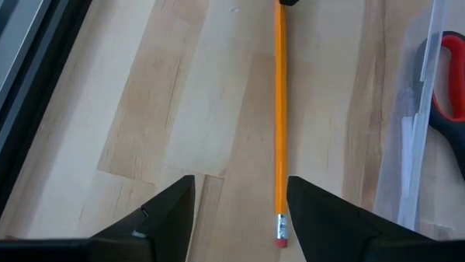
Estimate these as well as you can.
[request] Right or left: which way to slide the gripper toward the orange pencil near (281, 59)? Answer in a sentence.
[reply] To reach the orange pencil near (281, 59), the hand has to go right.
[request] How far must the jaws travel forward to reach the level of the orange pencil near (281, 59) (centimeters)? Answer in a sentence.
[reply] To be level with the orange pencil near (281, 59), the gripper must still advance 9 centimeters.
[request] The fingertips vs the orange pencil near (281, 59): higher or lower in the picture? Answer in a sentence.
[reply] In the picture, the fingertips appear lower than the orange pencil near (281, 59).
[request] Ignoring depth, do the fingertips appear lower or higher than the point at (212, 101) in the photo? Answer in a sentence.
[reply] In the photo, the fingertips appear lower than the point at (212, 101).
